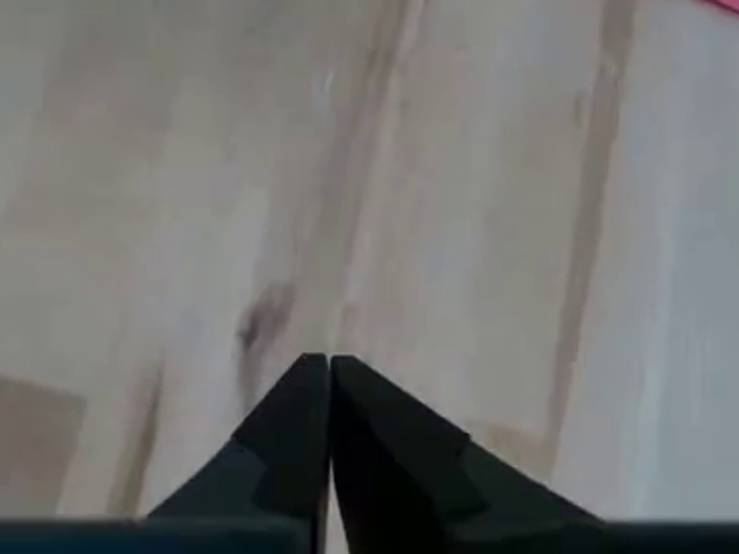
which of the point at (158, 192) and the point at (476, 113) does the camera see from farther away

point at (476, 113)

I need the actual distance from the point at (476, 7) to the point at (43, 129), not the on-screen one. Give it in centimetres. Leave out the unit.

19.0

how much behind the point at (19, 510) is the point at (476, 7)
Give it in centimetres. Leave out the unit.

9.8

Tell me if the point at (709, 502) is farther away than the point at (349, 186). Reply YES or NO.

YES.

how far is the point at (476, 113) from the point at (349, 186) in real life
Give it in centimetres. Leave out the unit.

6.8

